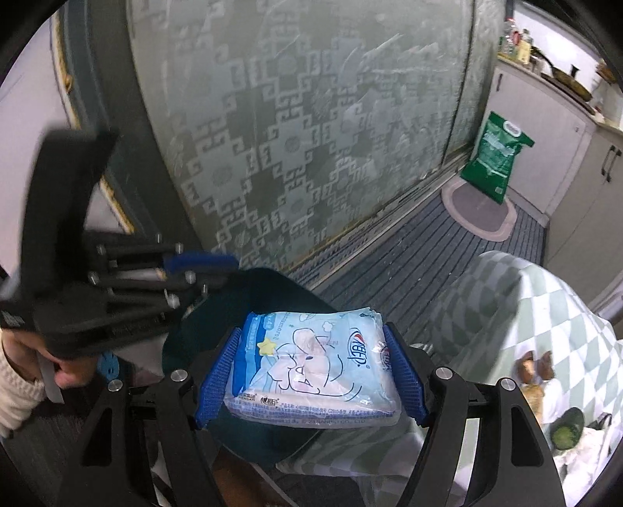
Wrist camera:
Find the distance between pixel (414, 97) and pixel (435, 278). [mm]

516 millimetres

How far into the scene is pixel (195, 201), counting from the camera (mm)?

Estimated at 262 millimetres.

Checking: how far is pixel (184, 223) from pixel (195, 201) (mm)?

Approximately 30 millimetres.

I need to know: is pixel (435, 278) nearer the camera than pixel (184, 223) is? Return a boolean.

false

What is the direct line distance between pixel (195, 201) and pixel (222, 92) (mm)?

roughly 135 millimetres

